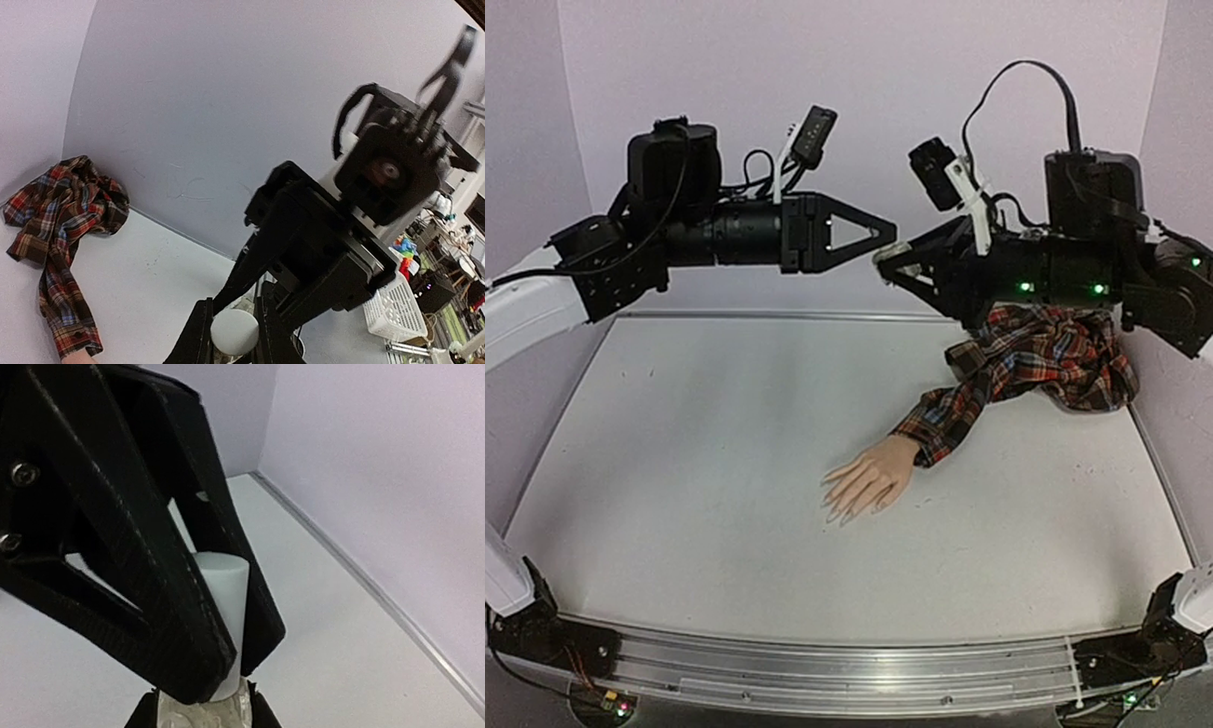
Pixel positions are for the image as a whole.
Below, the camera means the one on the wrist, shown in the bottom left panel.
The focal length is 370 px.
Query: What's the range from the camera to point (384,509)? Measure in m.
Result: about 0.690 m
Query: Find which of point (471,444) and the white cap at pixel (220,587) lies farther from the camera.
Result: point (471,444)
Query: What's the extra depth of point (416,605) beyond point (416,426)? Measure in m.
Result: about 0.110 m
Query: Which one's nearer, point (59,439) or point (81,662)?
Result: point (59,439)
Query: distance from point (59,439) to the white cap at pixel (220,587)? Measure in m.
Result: about 0.045 m
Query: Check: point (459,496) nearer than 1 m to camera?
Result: yes
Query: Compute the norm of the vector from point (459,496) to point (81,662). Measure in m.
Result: about 0.659 m
